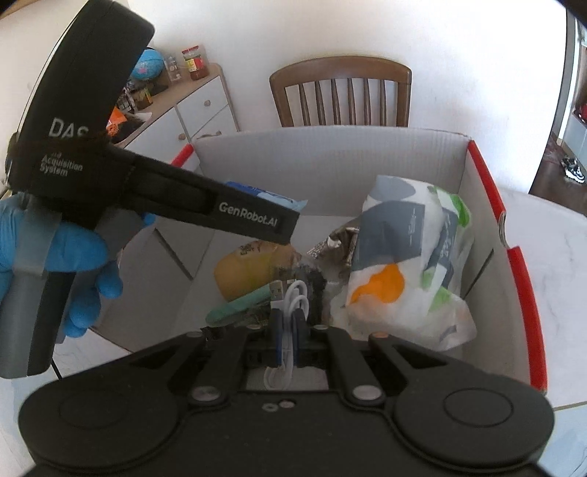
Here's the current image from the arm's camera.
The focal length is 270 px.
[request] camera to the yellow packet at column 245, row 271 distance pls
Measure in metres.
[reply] 0.215m
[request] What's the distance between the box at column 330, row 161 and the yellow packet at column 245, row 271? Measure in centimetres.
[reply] 12.5cm
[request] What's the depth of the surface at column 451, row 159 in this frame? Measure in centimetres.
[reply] 20.2cm
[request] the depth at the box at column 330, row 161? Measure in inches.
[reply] 9.5in
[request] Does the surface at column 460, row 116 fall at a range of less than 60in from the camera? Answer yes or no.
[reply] yes
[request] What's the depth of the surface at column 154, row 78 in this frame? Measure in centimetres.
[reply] 82.7cm
